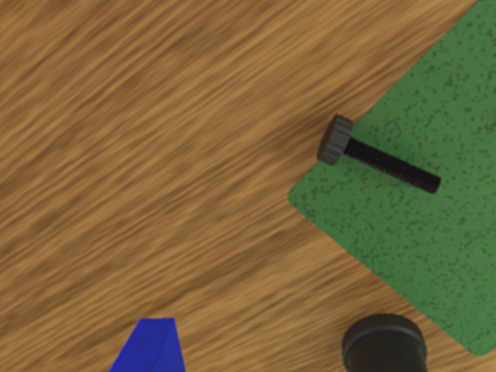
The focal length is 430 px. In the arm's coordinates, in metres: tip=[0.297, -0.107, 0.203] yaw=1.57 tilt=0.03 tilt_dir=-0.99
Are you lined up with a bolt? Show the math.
Bolt: at (371, 155)
Where the gripper would land: (326, 112)
Error right in the picture ≈ 0.034 m
Error up in the picture ≈ -0.027 m
Picture right, in the arm's axes = (cos(yaw), sin(yaw)) = (cos(1.57), sin(1.57)) = (0.001, 1.000)
Picture up, in the arm's axes = (-sin(yaw), cos(yaw)) = (-1.000, 0.001)
Move = error right · picture right + error up · picture up = 0.034 · (0.001, 1.000) + (-0.027) · (-1.000, 0.001) = (0.027, 0.034) m
Target = tip + move = (0.297, -0.107) + (0.027, 0.034) = (0.324, -0.073) m
Length of the move = √(0.027² + 0.034²) = 0.043 m
Lined up (within 0.02 m)? 0.043 ≥ 0.02, so no
